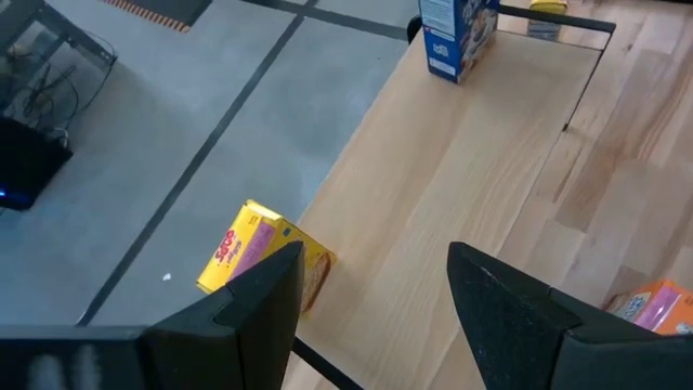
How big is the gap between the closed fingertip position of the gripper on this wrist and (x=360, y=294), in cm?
23.9

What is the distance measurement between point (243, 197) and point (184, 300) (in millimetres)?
532

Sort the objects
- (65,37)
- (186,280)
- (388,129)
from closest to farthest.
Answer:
(388,129)
(186,280)
(65,37)

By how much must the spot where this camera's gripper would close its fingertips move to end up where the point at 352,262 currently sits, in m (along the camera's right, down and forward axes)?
(-0.006, 0.046, 0.242)

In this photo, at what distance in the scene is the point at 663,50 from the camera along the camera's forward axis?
0.483 metres

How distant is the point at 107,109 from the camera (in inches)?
90.18

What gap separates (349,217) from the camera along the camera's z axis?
14.58 inches

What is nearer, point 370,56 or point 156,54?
point 370,56

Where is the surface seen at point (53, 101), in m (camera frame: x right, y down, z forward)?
(-2.106, -0.689, 2.475)

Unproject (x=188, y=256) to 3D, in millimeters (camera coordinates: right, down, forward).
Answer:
(-759, 277, 1659)

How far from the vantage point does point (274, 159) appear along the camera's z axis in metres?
1.717

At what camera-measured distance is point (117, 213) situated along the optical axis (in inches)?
75.48

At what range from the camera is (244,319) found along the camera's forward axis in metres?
0.061

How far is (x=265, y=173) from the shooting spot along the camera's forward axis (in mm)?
1703

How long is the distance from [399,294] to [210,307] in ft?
0.921

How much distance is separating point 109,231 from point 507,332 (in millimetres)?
2250

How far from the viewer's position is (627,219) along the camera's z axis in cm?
42.1

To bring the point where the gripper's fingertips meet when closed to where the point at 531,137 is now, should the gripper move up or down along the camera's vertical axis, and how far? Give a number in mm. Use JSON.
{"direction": "up", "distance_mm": 79}

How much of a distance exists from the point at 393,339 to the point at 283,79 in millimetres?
1810

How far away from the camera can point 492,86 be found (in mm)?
377

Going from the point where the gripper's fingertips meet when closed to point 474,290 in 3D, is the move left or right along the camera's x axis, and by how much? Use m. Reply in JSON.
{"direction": "right", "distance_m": 0.021}

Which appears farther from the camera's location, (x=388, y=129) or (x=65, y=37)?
(x=65, y=37)

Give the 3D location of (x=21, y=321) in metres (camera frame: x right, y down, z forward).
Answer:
(-1.722, 0.648, 1.827)

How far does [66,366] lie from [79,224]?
8.048ft

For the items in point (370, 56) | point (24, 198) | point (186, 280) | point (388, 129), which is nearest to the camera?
point (388, 129)

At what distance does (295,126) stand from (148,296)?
3.513 ft
